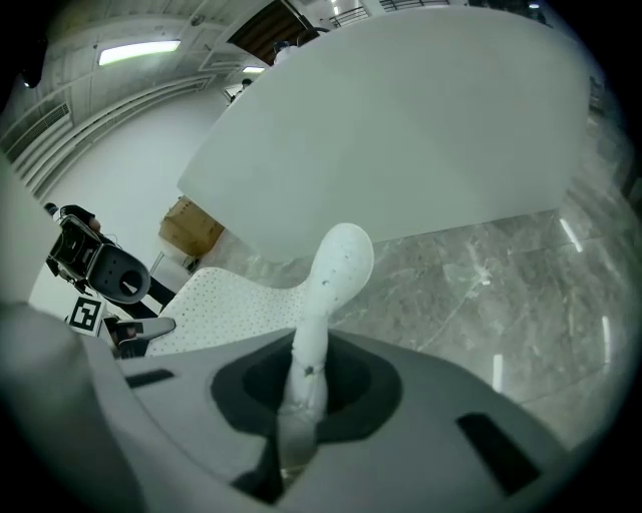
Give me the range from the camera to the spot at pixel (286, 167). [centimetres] 33.4 centimetres.
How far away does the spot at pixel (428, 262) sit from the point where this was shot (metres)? 0.392 metres.
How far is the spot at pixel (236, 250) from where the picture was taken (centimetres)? 114.3 centimetres.
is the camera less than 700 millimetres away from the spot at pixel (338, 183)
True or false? True.
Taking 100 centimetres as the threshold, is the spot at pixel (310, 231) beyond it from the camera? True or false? False.
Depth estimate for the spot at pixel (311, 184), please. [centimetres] 36.7 centimetres.
